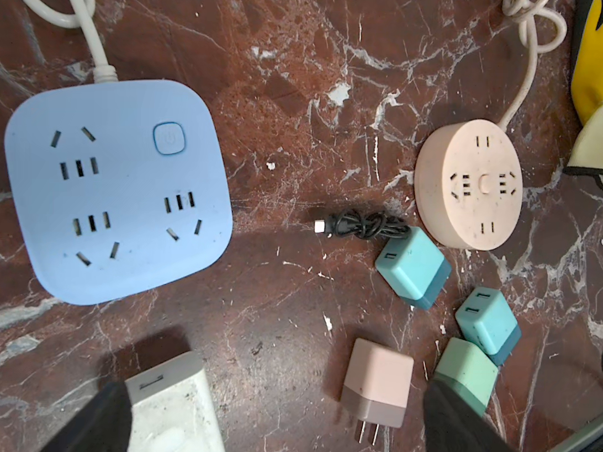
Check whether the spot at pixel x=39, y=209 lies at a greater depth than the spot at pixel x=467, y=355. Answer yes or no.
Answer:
No
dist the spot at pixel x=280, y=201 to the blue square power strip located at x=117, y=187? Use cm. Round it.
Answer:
11 centimetres
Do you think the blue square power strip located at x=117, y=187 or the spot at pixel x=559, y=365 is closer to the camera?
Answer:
The blue square power strip located at x=117, y=187
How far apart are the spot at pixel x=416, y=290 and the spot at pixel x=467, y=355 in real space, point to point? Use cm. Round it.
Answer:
8 centimetres
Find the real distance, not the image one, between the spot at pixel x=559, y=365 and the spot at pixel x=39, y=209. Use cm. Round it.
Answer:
49 centimetres
